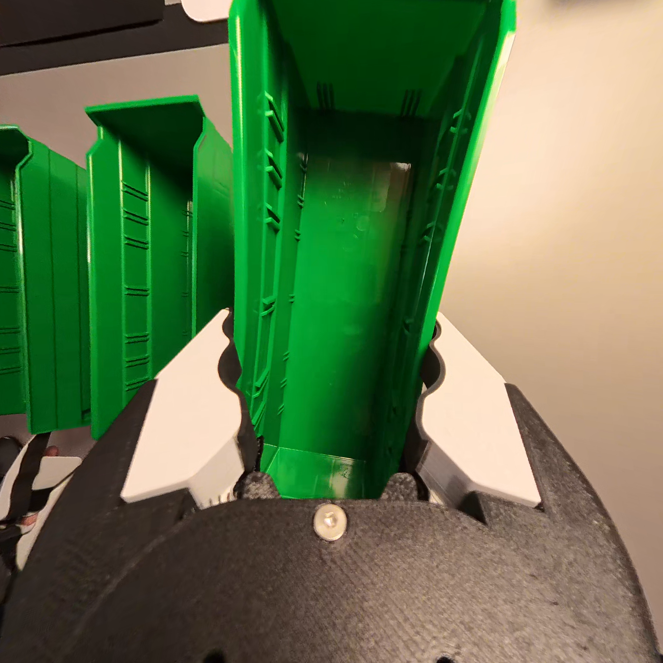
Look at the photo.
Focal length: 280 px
[request] Find the distance between the spot at (415, 331) and the tilted bin at (340, 323). (in cm)
[reply] 8.0
[request] Find the distance between the spot at (617, 8) and the spot at (60, 311). (in cm)
[reply] 56.6
[request] Find the distance between the spot at (139, 659) and the spot at (322, 210). (in cm)
[reply] 19.4
